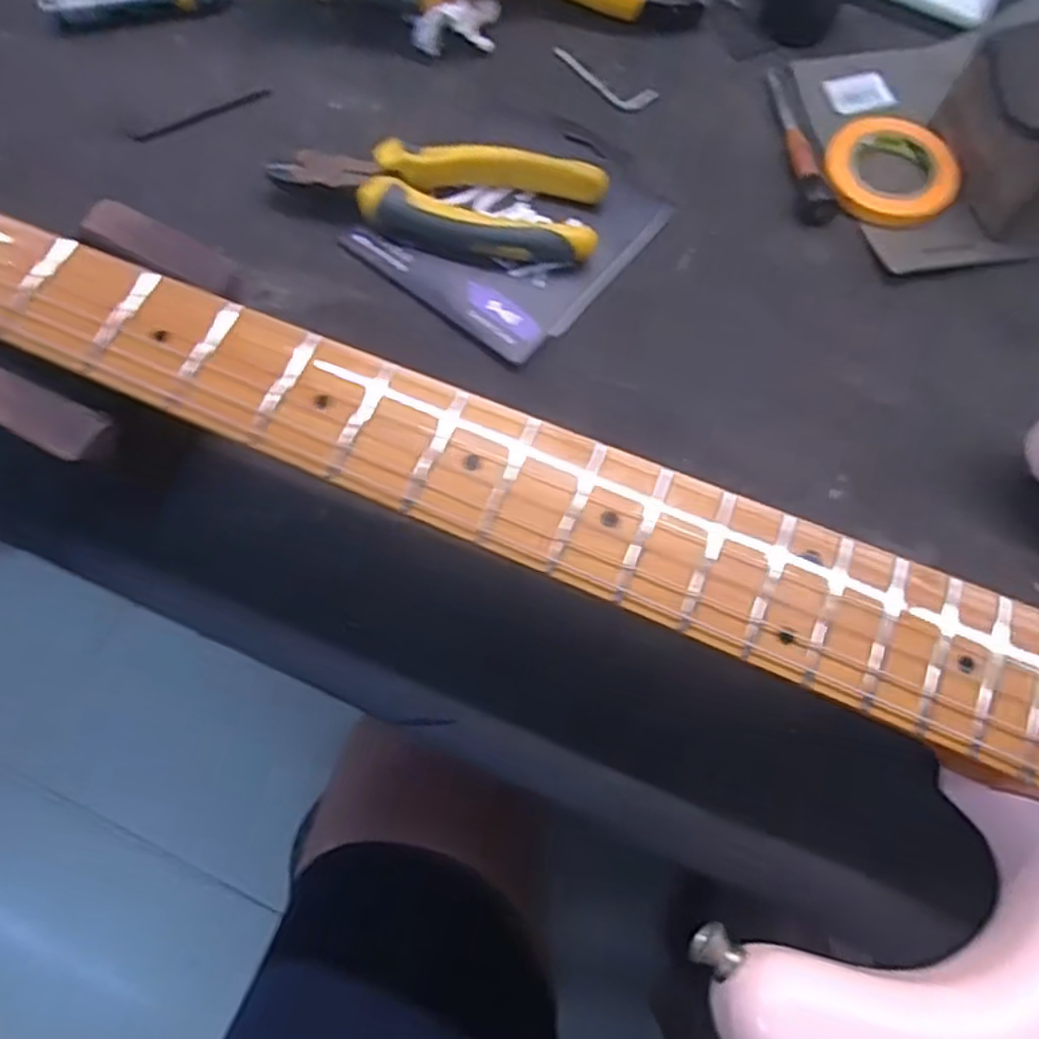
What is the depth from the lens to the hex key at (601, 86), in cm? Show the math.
Edges: (552, 50), (658, 98)
Actual size parallel to the image plane: about 5.9 cm
Size in pixels = sqrt((658 - 552)^2 + (98 - 50)^2) = 116 px
Focal length: about 790 px
Distance = focal length * actual size / size in pixels = 790 * 5.9 / 116 = 40.2 cm
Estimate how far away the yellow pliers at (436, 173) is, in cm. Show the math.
Edges: (266, 171), (604, 199)
Actual size parallel to the image plane: about 15.4 cm
Size in pixels = sqrt((604 - 266)^2 + (199 - 171)^2) = 339 px
Distance = focal length * actual size / size in pixels = 790 * 15.4 / 339 = 35.9 cm
